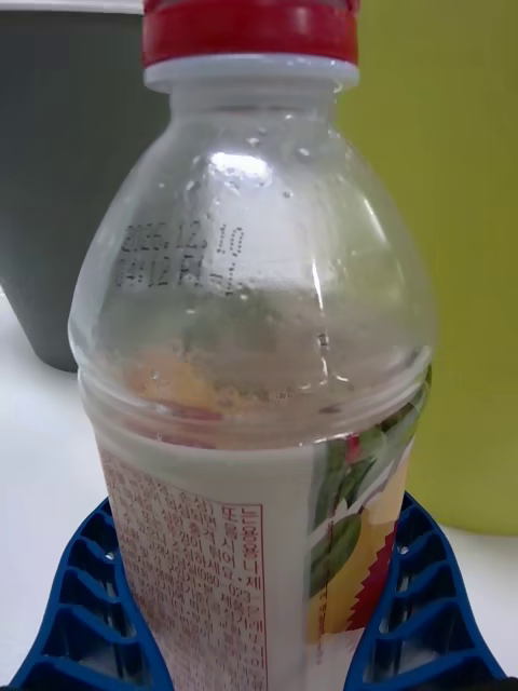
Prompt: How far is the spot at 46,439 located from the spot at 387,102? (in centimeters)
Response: 27.0

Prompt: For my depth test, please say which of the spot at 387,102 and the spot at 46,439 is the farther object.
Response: spot at 46,439

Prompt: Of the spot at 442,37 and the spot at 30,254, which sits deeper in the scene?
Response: spot at 30,254

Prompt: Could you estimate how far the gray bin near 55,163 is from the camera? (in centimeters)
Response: 23.4

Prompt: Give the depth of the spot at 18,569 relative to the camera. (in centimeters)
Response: 20.2

